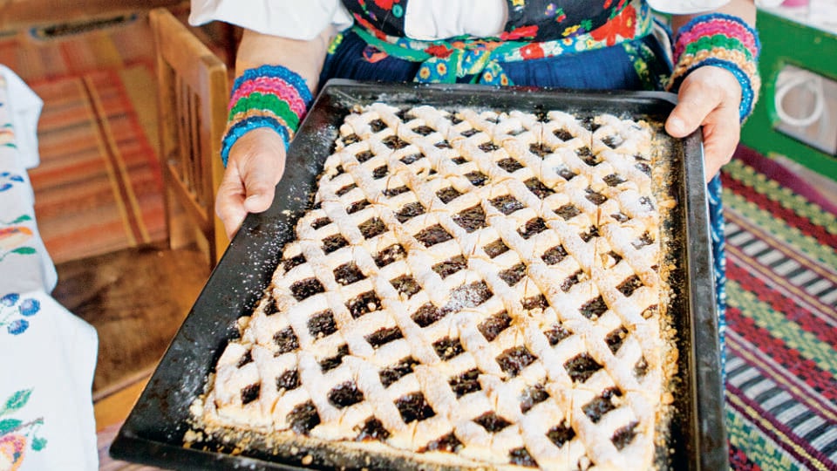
Depth comparison of the multicolored bracelet @ (719, 53) and the surface at (379, 397): the farther is the multicolored bracelet @ (719, 53).
Seen from the camera, the surface at (315, 390) lies at a depth of 0.706 m.
The surface at (701, 333) is at a depth of 0.703 m.
